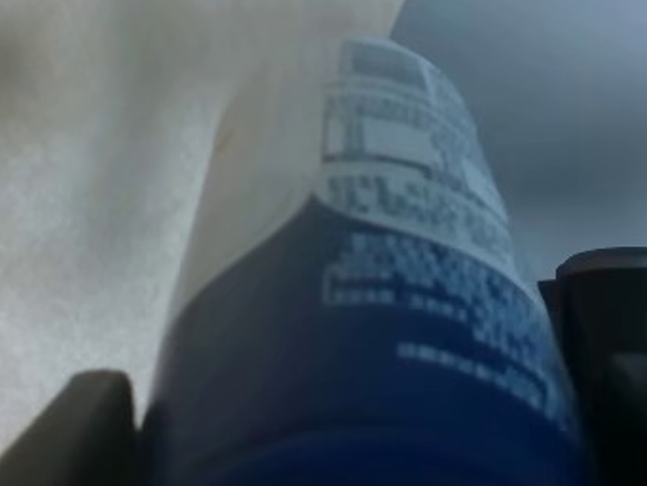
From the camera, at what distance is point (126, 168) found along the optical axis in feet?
1.402

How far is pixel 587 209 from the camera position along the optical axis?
0.898 metres

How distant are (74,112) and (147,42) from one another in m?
0.055

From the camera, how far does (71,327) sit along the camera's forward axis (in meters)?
0.397

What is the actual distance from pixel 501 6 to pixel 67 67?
1.459 feet

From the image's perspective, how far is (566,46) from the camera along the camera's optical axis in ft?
2.587

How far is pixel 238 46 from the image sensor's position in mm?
504

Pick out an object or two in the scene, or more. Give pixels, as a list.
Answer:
- can (397, 367)

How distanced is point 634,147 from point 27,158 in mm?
568

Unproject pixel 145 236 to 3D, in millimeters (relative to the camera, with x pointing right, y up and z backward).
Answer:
(-68, 2, -437)

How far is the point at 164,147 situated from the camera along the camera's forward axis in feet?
1.475

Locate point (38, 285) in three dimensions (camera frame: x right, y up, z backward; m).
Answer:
(-0.094, -0.014, -0.382)

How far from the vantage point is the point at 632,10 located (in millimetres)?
760

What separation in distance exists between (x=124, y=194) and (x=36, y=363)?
75mm

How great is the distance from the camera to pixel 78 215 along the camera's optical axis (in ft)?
1.318

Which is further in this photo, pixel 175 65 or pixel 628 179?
pixel 628 179
